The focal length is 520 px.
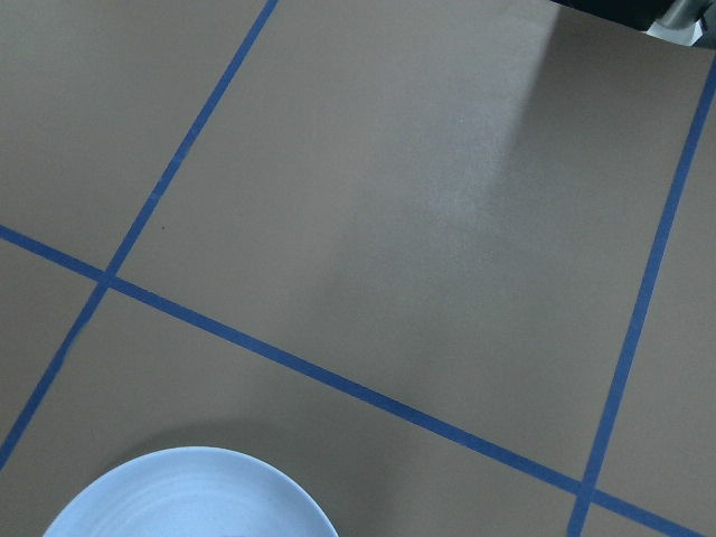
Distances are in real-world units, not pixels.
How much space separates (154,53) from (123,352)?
274mm

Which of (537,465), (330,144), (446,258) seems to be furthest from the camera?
(330,144)

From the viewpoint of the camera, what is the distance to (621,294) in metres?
0.41

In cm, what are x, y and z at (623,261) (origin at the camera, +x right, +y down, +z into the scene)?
(21.3, -0.5, 41.8)

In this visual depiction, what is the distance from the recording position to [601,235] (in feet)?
1.39

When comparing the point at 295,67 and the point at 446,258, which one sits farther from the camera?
the point at 295,67

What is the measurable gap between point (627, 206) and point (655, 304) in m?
0.08

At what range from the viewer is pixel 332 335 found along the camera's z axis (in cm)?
40.4

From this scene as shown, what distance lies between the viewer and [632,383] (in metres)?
0.39

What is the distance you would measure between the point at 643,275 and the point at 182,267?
371 mm

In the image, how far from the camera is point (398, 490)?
37.4cm

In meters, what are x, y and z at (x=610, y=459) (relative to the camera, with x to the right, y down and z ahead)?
(0.184, 0.141, 0.378)

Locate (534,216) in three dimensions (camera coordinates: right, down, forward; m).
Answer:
(0.145, -0.042, 0.429)

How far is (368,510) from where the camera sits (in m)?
0.37

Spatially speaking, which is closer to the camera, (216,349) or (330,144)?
(216,349)

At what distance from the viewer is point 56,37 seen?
0.48m

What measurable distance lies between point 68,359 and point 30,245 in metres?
0.10

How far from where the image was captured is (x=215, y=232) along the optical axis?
0.43 m

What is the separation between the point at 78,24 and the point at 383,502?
50.1cm

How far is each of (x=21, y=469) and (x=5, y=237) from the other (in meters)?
0.19

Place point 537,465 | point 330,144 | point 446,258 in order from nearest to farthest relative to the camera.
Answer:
point 537,465 < point 446,258 < point 330,144

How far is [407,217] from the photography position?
0.43 m

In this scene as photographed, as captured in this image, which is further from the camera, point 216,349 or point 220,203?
point 220,203
